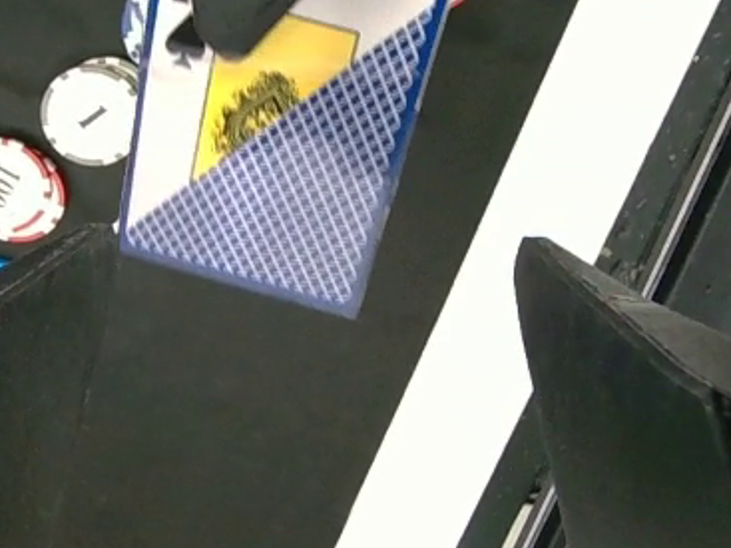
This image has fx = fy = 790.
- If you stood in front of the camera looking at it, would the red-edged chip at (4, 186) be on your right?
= yes
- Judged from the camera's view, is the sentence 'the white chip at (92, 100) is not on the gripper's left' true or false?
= false
